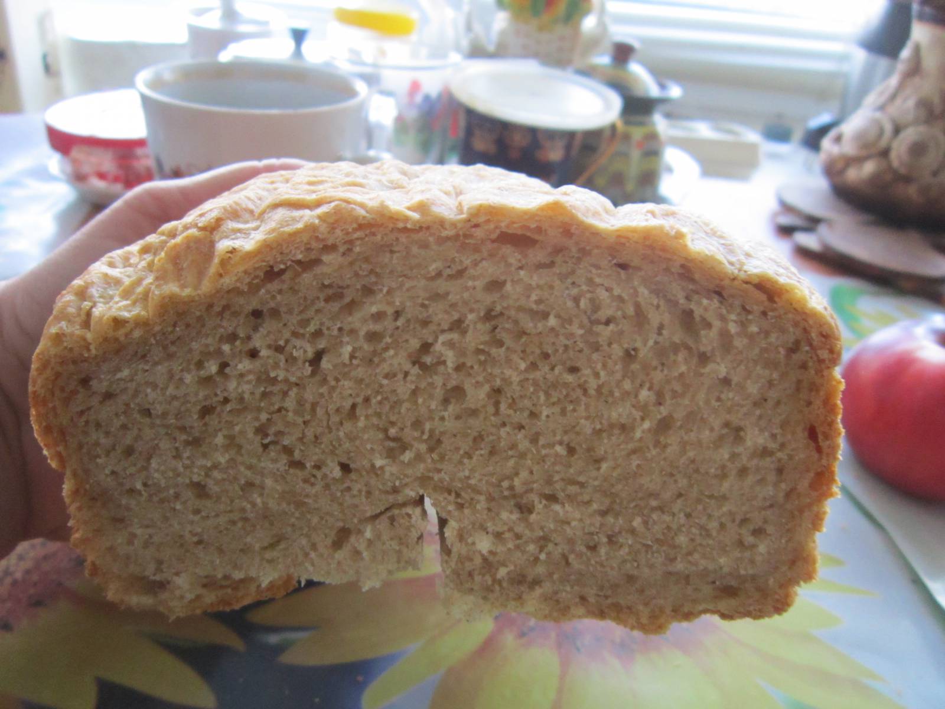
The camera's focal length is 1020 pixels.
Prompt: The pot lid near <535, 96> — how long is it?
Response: 0.092 m

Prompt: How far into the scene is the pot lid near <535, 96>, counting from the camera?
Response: 0.558 m

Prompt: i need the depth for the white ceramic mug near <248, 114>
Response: 0.434 m

